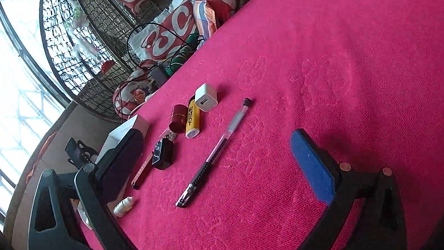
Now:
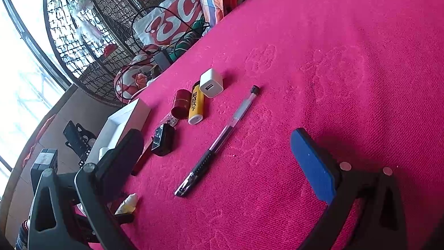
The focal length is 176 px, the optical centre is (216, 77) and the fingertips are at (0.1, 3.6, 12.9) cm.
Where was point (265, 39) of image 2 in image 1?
[255, 51]
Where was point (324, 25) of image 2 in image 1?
[312, 34]
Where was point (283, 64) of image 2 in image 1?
[273, 75]
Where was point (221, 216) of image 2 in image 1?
[219, 224]
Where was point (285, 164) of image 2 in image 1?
[277, 172]
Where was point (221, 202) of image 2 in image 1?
[219, 210]
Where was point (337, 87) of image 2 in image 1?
[325, 95]
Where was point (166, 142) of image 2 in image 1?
[165, 155]
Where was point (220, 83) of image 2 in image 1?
[214, 97]
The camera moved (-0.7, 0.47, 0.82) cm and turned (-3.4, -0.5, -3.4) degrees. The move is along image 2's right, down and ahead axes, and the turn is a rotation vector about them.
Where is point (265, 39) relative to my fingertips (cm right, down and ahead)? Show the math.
In image 1: (255, 51)
Lens distortion: small
Corrected for the turn = (255, 51) rotated by (3.4, 0.5, 3.4) degrees = (259, 43)
Parallax in x = 259 - 265 = -6 px, too small to triangulate
Depth by eye ≈ 25.1 cm
Right of the camera ≈ 7.2 cm
Down from the camera ≈ -5.7 cm
Offset = (right, down, depth) - fingertips = (7.2, -5.7, 25.1) - (0.1, 3.6, 12.9) = (7.1, -9.3, 12.2) cm
Between the fingers? no
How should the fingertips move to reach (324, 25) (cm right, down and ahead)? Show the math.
In image 1: (312, 34)
Lens distortion: too large to triangulate
Depth by eye ≈ 17.4 cm
Right of the camera ≈ 12.9 cm
Down from the camera ≈ -6.1 cm
Offset = (right, down, depth) - fingertips = (12.9, -6.1, 17.4) - (0.1, 3.6, 12.9) = (12.8, -9.7, 4.5) cm
Between the fingers? no
